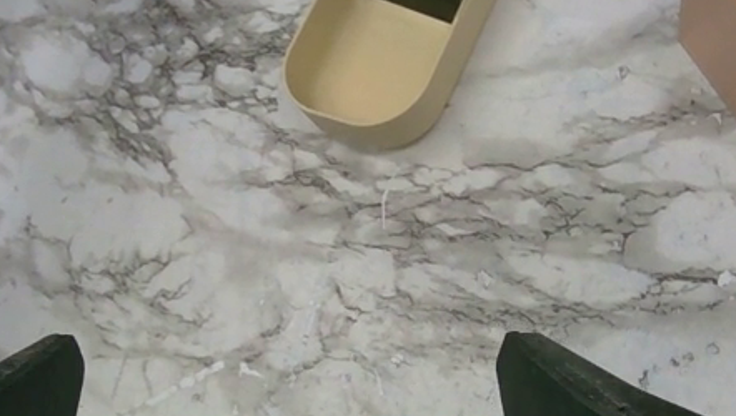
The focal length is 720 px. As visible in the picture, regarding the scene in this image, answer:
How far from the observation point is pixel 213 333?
46.4cm

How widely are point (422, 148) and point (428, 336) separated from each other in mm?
120

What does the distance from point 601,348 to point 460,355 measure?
0.07 metres

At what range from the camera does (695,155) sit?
0.40 meters

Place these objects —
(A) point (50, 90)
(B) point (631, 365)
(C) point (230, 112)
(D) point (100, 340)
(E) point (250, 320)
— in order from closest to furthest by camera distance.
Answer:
(B) point (631, 365) < (E) point (250, 320) < (D) point (100, 340) < (C) point (230, 112) < (A) point (50, 90)

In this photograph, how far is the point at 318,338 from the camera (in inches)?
17.25

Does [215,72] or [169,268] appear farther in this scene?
[215,72]

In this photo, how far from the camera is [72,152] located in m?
0.56

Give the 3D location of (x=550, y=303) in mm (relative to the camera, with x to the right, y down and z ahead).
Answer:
(99, 53, 400)

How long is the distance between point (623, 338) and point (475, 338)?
7.8cm

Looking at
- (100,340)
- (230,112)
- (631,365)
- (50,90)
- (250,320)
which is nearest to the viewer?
(631,365)

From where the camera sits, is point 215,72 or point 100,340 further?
point 215,72

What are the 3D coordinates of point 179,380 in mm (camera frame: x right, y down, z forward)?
(-125, 113, 461)

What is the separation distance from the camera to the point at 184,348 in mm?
468

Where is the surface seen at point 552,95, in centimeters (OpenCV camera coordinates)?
(10.9, -6.6, 44.4)

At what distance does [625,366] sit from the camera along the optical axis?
377 mm

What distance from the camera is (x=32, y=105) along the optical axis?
1.966ft

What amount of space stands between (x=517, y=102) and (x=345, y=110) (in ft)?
0.36

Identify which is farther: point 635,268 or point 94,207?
point 94,207

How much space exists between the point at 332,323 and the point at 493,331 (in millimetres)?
98

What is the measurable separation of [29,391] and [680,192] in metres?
0.36

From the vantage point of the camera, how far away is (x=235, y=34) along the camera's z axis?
54.8 cm

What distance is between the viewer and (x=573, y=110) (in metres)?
0.44
